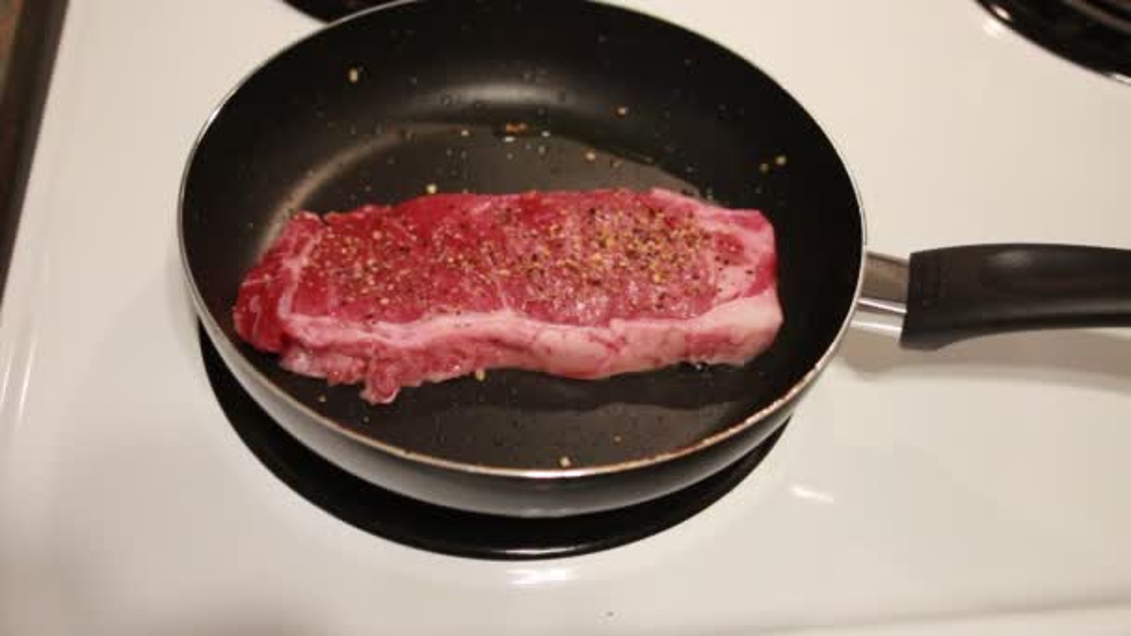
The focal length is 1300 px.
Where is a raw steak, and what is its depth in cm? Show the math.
Position in the image: (514, 287)
Endpoints: (239, 302), (774, 276)
Apparent size = sqrt((774 - 239)**2 + (302 - 276)**2) = 536 px
Actual size ~ 20.0 cm
Distance from the camera = focal length * actual size / apparent size = 1300 * 20.0 / 536 = 48.5 cm
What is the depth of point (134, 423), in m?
0.446
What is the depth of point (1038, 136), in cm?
56.6
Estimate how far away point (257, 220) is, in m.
0.511
